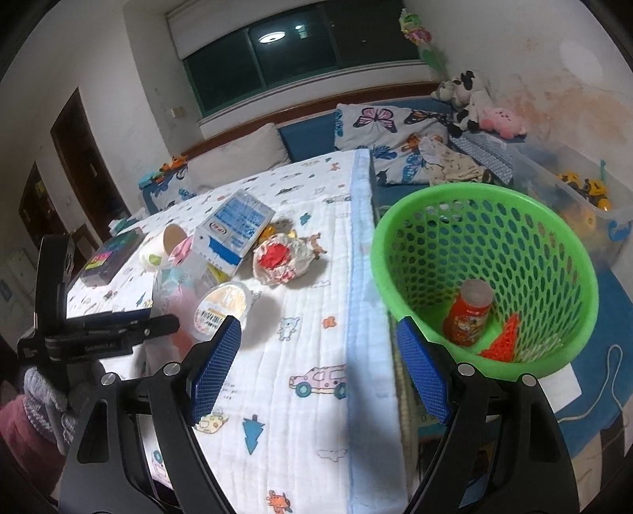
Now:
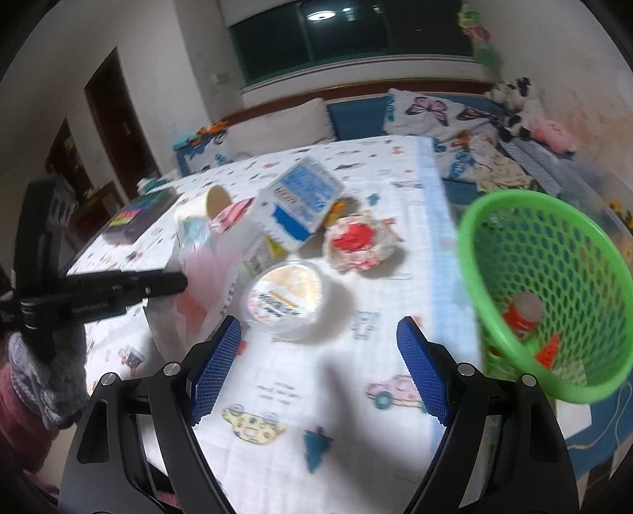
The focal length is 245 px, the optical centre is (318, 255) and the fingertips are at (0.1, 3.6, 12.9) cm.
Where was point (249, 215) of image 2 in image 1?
[193, 248]
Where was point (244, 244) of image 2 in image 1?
[194, 273]
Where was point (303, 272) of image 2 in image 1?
[234, 290]
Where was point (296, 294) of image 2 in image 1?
[229, 309]
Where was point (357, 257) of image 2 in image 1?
[278, 272]
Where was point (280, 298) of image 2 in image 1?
[217, 313]
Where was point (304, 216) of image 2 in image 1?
[234, 244]
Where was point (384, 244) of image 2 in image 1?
[300, 258]
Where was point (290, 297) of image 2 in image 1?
[225, 311]
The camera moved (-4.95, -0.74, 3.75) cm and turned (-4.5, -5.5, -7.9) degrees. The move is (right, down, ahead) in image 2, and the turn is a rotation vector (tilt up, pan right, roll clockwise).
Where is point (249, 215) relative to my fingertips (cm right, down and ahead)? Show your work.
Same point in image 1: (193, 248)
Lens distortion: too large to triangulate
Estimated depth ≈ 23.5 cm
Right of the camera ≈ -6.8 cm
Down from the camera ≈ -3.9 cm
From the fingertips = (right, down, depth) − fingertips = (-6.8, -3.9, 23.5) − (0.1, 3.6, 12.9) = (-6.9, -7.5, 10.6) cm
Is that point where the fingertips would close? no
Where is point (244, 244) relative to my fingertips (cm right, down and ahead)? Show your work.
Same point in image 1: (194, 273)
Lens distortion: too large to triangulate
Estimated depth ≈ 23.8 cm
Right of the camera ≈ -7.4 cm
Down from the camera ≈ -1.1 cm
From the fingertips = (right, down, depth) − fingertips = (-7.4, -1.1, 23.8) − (0.1, 3.6, 12.9) = (-7.5, -4.7, 10.9) cm
Is that point where the fingertips would close? no
